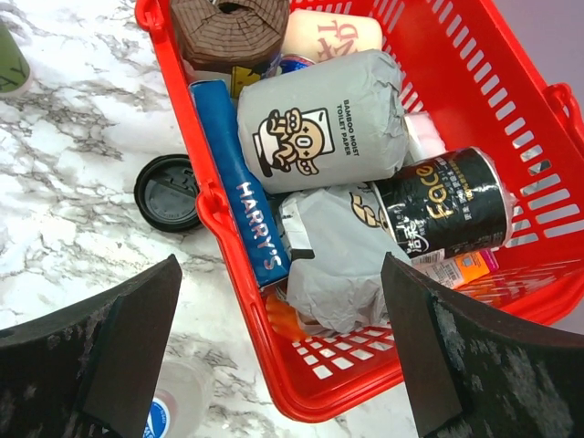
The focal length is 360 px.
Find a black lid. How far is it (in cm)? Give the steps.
Position in the image: (165, 191)
Edge pixels: (155, 159), (178, 231)
Size in the image = sqrt((178 - 155)**2 + (231 - 159)**2) = 76 px
Real size ~ 9.5 cm
Distance from the camera = focal length * real size / size in the image = 360 * 9.5 / 76 = 45.0 cm
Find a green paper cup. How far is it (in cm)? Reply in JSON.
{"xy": [15, 68], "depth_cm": 46.0}
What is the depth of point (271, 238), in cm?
28.5
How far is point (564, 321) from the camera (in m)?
0.43
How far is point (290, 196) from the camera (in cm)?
32.2
